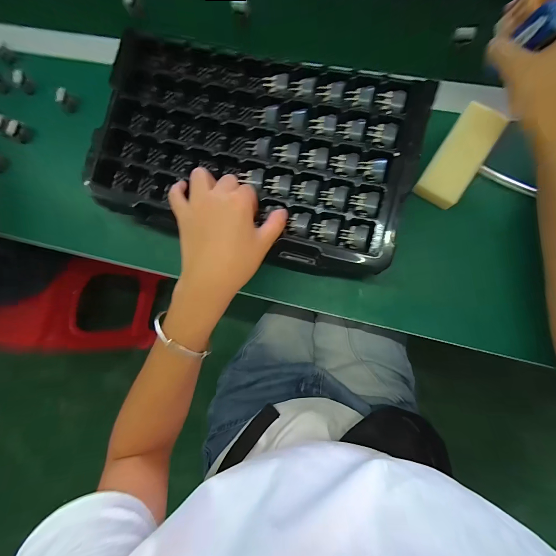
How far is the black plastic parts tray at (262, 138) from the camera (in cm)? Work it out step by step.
Edge pixels: (108, 109), (413, 185)
True span ≈ 36.9 cm
Span in the image = sqrt((413 - 108)^2 + (185 - 109)^2) = 314 px
Focal length ≈ 280 px
Distance from the camera = focal length * true span / span in the image = 280 * 36.9 / 314 = 32.9 cm
